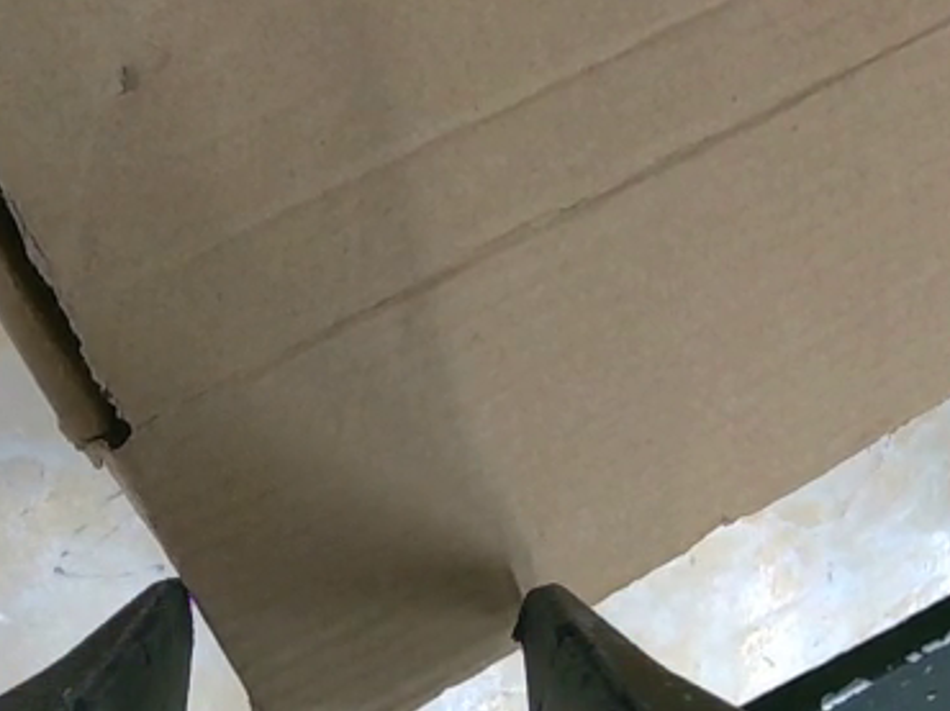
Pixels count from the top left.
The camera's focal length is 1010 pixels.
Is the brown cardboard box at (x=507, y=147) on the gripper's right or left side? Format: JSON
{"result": "right"}
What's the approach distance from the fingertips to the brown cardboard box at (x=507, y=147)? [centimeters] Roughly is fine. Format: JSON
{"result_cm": 4}
